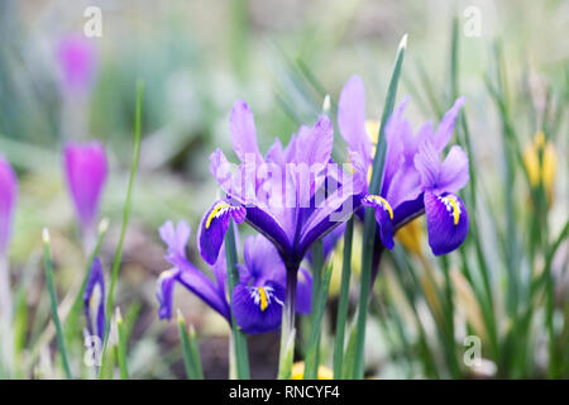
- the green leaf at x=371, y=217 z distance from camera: 37.6 centimeters.
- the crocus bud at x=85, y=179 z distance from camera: 50.5 centimeters.
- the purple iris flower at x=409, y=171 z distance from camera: 38.7 centimeters.
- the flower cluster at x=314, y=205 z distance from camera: 37.0 centimeters.
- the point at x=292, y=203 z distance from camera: 36.8 centimeters.
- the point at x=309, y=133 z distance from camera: 36.4 centimeters.
